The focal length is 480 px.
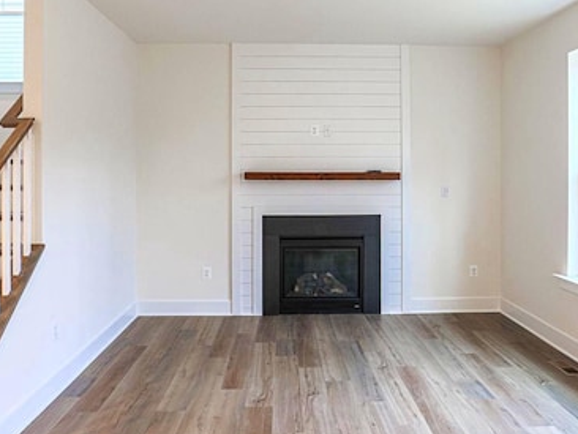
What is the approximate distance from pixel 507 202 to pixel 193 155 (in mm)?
3038

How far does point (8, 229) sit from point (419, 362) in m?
2.74

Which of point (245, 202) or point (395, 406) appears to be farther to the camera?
point (245, 202)

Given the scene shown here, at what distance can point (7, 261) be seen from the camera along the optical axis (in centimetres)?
251

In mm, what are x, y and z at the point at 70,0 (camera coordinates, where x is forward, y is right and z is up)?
(3079, -1439, 1433)

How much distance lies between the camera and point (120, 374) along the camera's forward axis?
3.34 m

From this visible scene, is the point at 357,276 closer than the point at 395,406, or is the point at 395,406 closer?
the point at 395,406

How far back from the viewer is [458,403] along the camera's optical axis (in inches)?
113

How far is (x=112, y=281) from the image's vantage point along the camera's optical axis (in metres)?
4.03

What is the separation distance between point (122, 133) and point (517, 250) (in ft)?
12.1

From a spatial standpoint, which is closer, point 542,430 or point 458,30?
point 542,430

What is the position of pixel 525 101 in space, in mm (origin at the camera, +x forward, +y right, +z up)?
(4105, 2087, 1026)

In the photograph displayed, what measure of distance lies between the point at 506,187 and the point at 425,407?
2553mm

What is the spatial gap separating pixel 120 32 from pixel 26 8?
133 centimetres

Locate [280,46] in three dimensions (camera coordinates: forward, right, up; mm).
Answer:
(4470, -80, 1646)

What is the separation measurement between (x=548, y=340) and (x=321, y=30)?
3127 mm

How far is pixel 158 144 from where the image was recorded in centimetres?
458

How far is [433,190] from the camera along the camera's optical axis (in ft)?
15.3

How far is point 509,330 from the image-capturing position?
4173 mm

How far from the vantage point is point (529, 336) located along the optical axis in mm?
4007

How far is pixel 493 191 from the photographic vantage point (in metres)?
4.67
